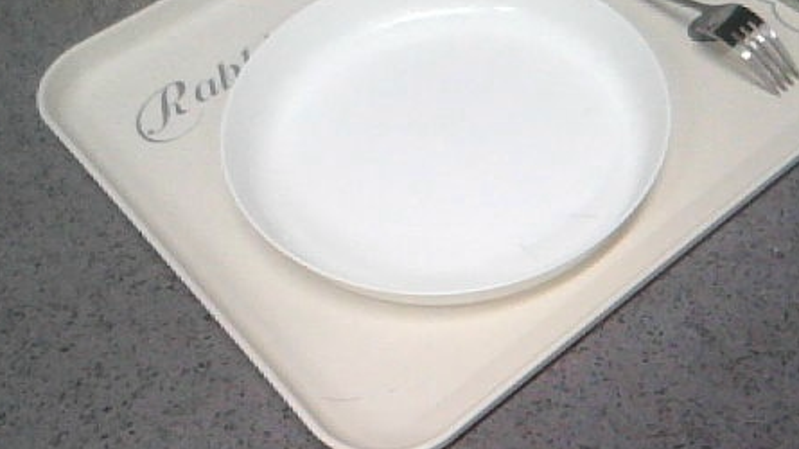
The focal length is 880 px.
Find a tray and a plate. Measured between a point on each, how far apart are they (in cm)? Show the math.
Tray: at (388, 378), depth ≈ 32.3 cm
Plate: at (444, 130), depth ≈ 38.0 cm
Gap across the image ≈ 10.7 cm
Depth gap = 38.0 - 32.3 = 5.7 cm
Distance = sqrt(gap across the image^2 + depth gap^2) = sqrt(10.7^2 + 5.7^2) = 12.1 cm
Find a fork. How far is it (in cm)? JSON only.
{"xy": [731, 26], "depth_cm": 39.2}
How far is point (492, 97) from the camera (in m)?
0.389
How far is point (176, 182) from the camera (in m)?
0.375
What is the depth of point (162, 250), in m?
0.346
